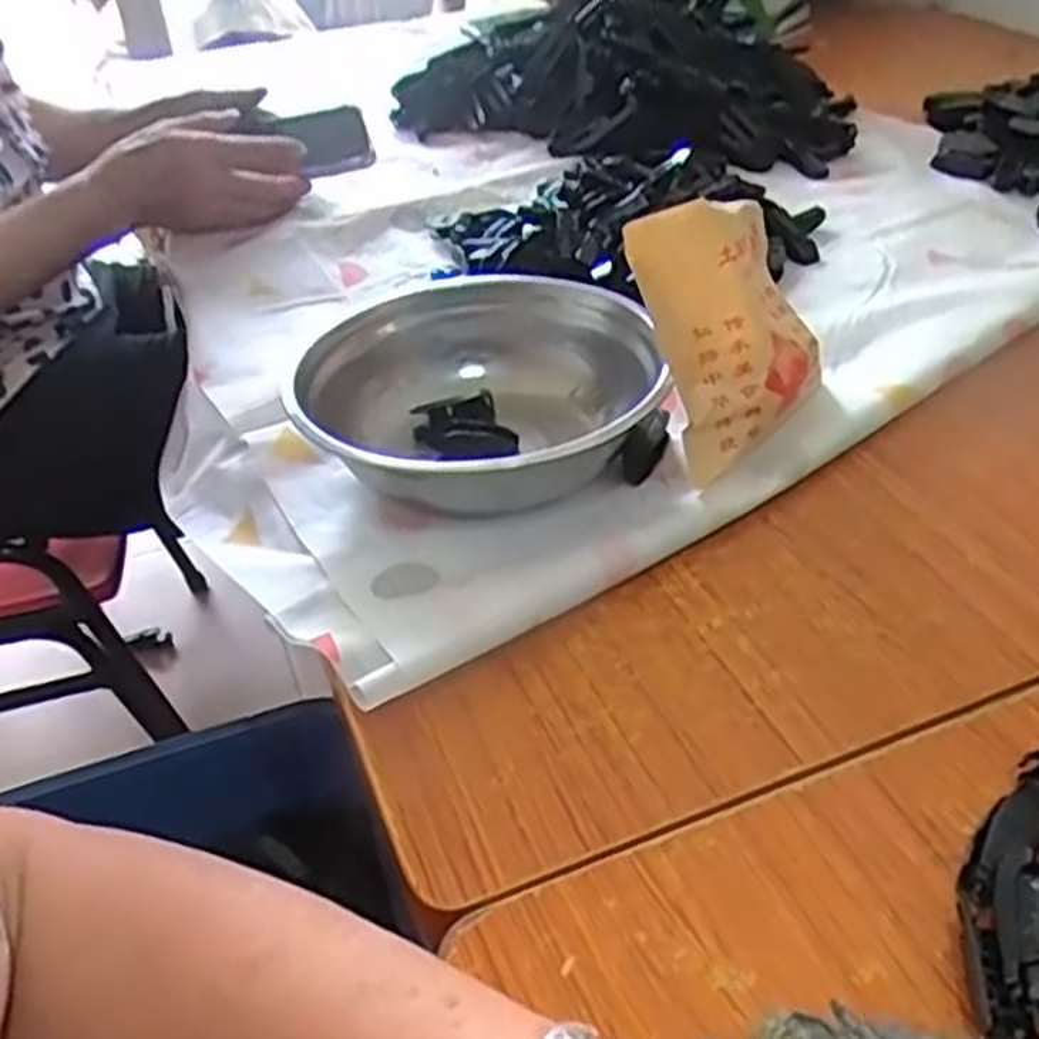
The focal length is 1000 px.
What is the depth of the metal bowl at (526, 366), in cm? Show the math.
Endpoints: (304, 439), (653, 324)
Actual size: about 20.4 cm
Size in pixels = sqrt((653 - 304)^2 + (439 - 324)^2) = 367 px
Distance = focal length * actual size / size in pixels = 1000 * 20.4 / 367 = 55.6 cm
